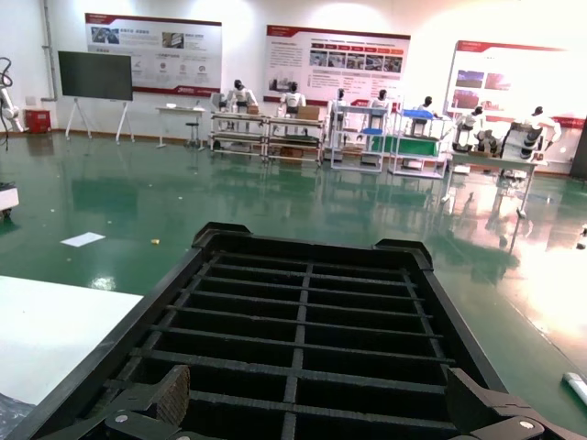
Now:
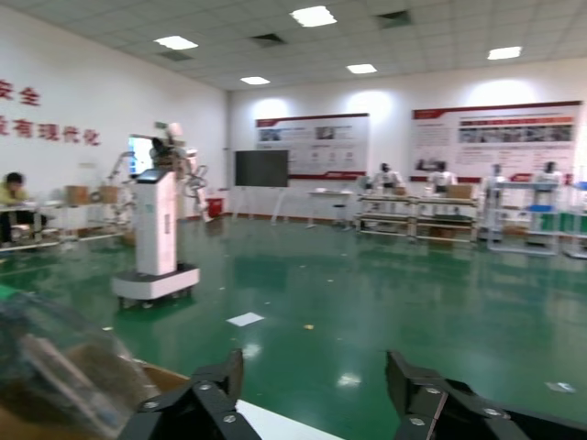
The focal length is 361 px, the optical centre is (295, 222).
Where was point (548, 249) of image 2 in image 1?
[376, 168]
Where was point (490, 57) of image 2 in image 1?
out of view
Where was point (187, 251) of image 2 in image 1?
[5, 172]
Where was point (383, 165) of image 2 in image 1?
[237, 82]
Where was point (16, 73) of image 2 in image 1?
out of view
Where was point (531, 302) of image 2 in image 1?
[358, 210]
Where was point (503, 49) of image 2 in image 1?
out of view
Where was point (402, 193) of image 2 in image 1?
[255, 113]
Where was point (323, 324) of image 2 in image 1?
[176, 241]
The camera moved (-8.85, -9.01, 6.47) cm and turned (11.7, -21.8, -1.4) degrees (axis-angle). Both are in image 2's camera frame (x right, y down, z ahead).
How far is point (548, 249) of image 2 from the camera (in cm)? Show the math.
Match in image 1: (376, 168)
Lens distortion: small
With the camera's turn undone = (376, 168) rotated by (-11.7, 21.8, 1.4) degrees = (542, 244)
Parallax in x = 542 - 548 = -6 px, too small to triangulate
Depth ≈ 548.4 cm
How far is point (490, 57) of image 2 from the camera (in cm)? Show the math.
Match in image 1: out of view, so can't triangulate
Depth ≈ 625.9 cm
